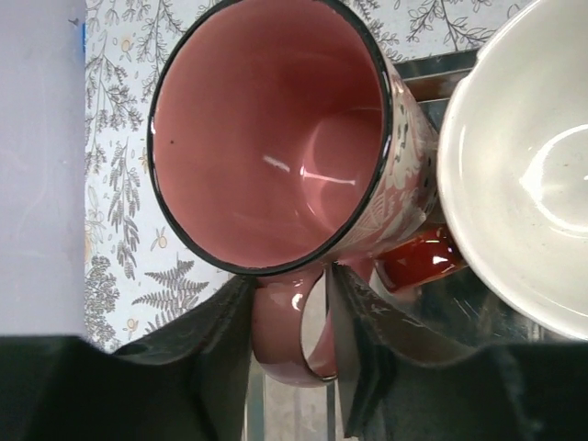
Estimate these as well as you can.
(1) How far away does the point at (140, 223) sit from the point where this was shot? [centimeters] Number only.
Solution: 30.8
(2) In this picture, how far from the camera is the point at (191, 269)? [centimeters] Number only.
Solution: 28.4
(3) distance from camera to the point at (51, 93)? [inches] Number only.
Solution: 12.7
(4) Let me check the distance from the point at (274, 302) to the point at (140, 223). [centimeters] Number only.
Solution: 22.3
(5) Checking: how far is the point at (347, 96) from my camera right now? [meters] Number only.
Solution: 0.158
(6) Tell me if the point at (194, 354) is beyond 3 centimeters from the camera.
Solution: yes
